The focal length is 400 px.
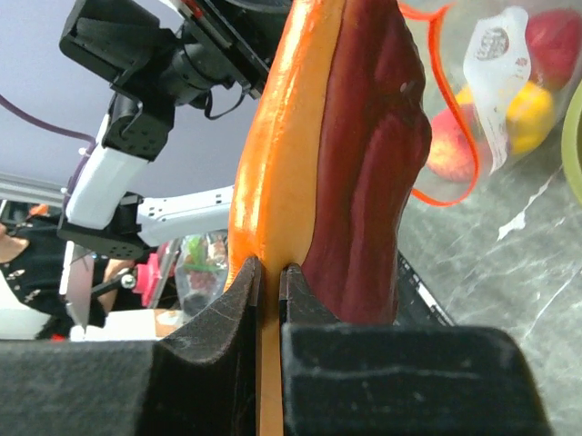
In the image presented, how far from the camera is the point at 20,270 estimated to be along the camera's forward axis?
4.818 ft

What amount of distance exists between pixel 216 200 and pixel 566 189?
0.429 meters

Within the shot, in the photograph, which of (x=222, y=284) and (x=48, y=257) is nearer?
(x=222, y=284)

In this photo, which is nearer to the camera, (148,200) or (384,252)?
(384,252)

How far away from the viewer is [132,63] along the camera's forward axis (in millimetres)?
341

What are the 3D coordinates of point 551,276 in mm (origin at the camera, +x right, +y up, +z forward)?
(249, -56, 372)

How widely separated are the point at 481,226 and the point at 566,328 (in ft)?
0.436

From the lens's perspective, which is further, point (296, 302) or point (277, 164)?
point (277, 164)

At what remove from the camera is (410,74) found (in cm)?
16.1

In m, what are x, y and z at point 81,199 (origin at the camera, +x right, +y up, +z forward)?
(-0.263, 0.023, 0.494)

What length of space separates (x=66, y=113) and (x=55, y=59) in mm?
96

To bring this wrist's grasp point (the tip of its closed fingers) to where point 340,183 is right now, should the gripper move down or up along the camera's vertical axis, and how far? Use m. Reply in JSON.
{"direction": "up", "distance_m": 0.031}

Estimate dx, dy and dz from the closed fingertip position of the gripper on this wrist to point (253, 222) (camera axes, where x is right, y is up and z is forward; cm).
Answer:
(-0.8, 1.6, -1.2)

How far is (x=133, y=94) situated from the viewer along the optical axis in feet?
1.205

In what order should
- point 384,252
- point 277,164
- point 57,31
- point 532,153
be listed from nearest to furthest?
1. point 277,164
2. point 384,252
3. point 532,153
4. point 57,31

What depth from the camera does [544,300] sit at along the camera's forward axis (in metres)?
0.374

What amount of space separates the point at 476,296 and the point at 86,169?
0.465 m

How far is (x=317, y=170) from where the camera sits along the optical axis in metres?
0.142

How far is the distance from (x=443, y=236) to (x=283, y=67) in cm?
40.3

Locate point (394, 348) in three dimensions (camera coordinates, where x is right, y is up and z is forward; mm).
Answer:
(9, -11, 33)

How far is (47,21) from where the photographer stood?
56.7 centimetres

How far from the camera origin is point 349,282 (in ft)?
0.509

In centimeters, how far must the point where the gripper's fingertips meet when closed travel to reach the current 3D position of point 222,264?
89.0

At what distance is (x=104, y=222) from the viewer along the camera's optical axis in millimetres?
541

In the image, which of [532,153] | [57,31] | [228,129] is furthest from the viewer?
[228,129]

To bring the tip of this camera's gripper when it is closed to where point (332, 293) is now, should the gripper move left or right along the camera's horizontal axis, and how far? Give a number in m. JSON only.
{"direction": "right", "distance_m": 0.021}

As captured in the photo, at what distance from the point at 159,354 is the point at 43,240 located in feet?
5.803
